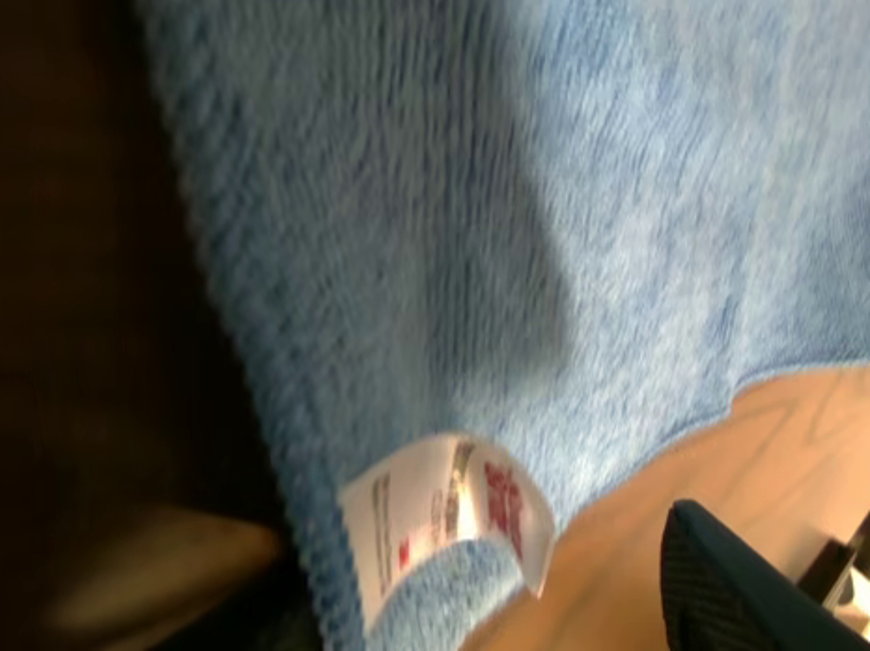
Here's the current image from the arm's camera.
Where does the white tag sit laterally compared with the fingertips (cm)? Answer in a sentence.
The left/right gap between the gripper fingers and the white tag measures 0.9 cm left.

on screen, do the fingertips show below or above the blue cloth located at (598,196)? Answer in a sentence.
In the picture, the fingertips are below the blue cloth located at (598,196).

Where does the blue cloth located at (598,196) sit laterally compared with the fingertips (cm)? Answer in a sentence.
The left/right gap between the gripper fingers and the blue cloth measures 1.6 cm right.

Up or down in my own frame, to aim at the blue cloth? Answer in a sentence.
In the gripper's camera frame, the direction toward the blue cloth is up.

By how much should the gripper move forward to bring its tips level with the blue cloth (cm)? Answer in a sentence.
Moving straight along its axis, the tool tip reaches the level of the blue cloth after 3.9 cm.

